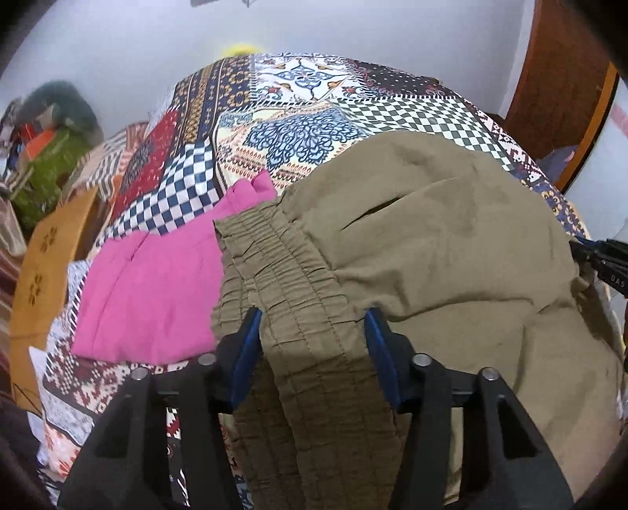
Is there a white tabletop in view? no
depth of the olive pants @ (451,251) 12.2 cm
